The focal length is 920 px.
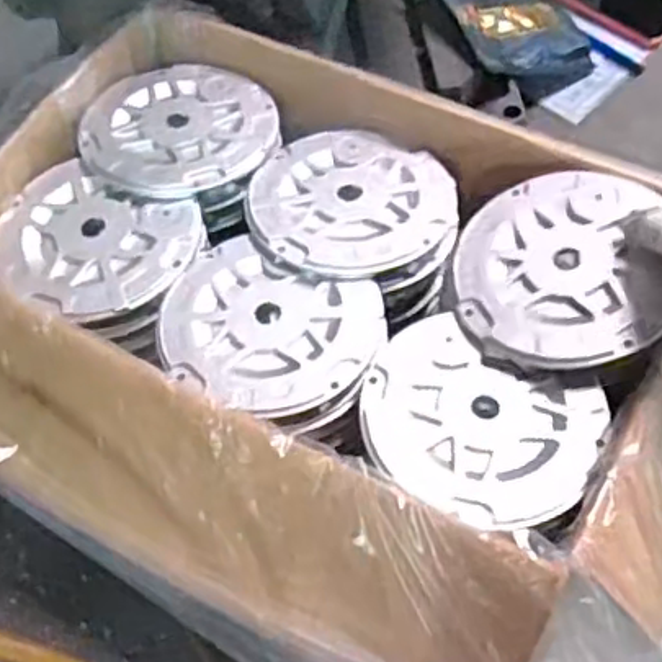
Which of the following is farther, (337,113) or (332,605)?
(337,113)

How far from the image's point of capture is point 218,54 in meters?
0.68

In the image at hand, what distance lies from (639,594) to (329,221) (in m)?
0.29

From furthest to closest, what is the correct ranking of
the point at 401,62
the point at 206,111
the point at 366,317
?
1. the point at 401,62
2. the point at 206,111
3. the point at 366,317

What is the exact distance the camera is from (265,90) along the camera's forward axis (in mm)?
673

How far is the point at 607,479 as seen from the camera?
47.6 centimetres

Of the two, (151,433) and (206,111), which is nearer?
(151,433)

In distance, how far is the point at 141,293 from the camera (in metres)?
0.58

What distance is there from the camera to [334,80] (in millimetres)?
653

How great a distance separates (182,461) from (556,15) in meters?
0.65

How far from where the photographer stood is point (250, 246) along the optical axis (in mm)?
601

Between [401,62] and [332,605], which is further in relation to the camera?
[401,62]

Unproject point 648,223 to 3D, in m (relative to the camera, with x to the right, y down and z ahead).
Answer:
(0.179, -0.061, 0.518)

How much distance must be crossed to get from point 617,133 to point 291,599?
0.60 m

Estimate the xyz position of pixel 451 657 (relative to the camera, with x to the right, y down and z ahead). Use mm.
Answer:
(64, 173, 485)

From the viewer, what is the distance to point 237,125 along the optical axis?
0.65 meters

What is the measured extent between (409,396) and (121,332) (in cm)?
18.9

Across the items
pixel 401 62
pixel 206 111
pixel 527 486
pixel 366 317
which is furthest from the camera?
pixel 401 62

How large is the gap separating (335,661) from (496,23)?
0.64m

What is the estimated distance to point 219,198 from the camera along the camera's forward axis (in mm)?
642

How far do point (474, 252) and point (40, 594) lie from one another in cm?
40.8

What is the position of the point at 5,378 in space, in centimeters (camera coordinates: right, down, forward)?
(-19.9, 2.9, 56.5)

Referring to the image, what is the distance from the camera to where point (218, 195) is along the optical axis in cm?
64.1
